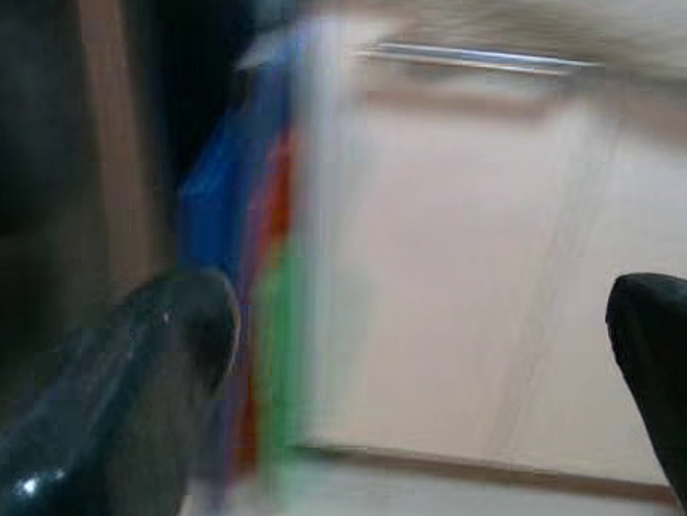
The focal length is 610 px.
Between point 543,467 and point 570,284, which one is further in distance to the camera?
point 543,467

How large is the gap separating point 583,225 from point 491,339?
0.669 feet

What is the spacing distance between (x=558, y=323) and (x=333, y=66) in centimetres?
42.6

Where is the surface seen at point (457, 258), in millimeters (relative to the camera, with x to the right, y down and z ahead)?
(136, 0, 723)

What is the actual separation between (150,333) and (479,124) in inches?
23.00

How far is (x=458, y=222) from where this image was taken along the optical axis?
0.692 metres

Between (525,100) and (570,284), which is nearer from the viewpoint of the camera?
(525,100)

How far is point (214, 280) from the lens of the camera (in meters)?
0.094

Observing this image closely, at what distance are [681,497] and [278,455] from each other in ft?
2.855

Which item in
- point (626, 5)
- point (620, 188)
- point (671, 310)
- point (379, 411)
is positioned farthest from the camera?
point (379, 411)

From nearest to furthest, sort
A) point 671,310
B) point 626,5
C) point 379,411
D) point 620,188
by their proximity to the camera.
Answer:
point 671,310
point 626,5
point 620,188
point 379,411

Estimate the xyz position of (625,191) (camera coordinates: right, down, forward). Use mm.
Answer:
(304, -72, 640)

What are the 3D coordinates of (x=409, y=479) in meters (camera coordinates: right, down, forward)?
(0.105, 0.350, 0.973)

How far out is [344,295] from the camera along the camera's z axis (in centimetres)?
78.4

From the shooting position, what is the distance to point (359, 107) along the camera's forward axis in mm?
621

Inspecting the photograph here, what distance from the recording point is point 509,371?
0.826 meters

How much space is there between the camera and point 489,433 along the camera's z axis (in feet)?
2.988

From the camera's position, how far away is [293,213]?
71.7 cm

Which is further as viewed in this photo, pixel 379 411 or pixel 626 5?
pixel 379 411

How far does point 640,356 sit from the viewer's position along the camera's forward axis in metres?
0.090

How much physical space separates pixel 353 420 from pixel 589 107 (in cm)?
57.0

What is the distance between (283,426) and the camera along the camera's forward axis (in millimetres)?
888

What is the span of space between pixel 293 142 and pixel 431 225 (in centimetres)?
18.3
